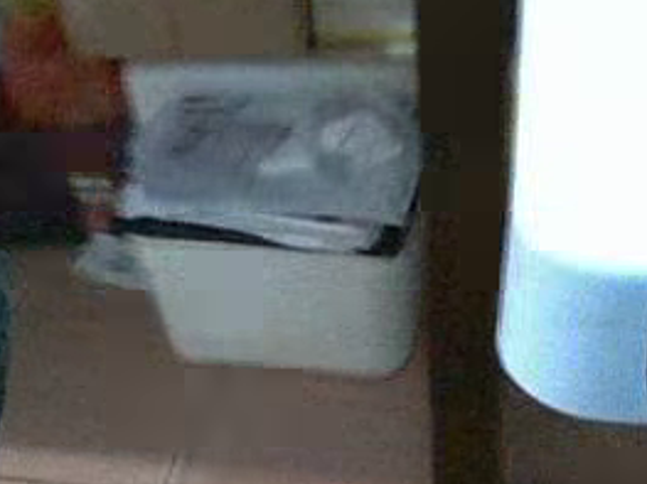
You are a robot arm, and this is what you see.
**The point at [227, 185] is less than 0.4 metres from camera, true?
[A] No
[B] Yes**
A

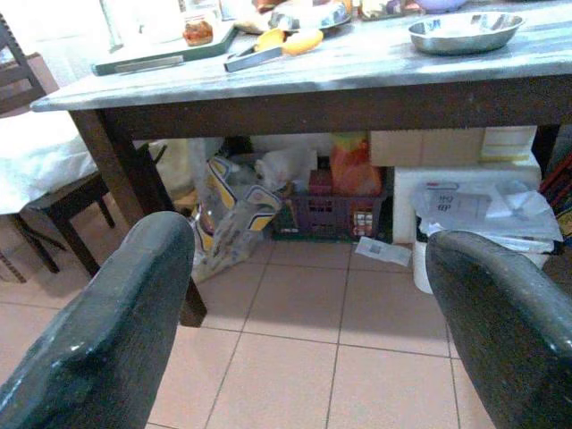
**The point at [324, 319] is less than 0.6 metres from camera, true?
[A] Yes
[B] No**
B

